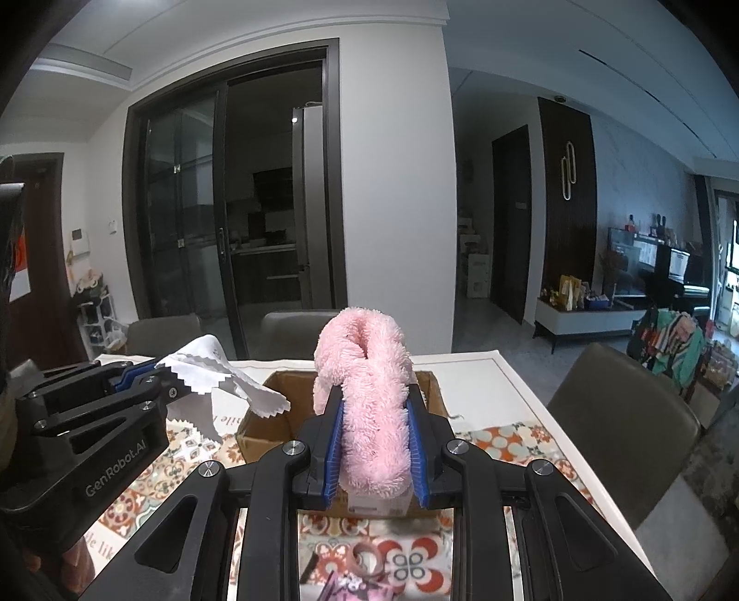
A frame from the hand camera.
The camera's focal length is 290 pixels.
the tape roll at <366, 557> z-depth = 9.9 inches.
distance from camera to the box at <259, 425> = 12.7 inches.
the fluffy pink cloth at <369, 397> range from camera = 4.0 inches.
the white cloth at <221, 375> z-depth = 5.1 inches.
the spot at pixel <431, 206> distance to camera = 53.3 inches.
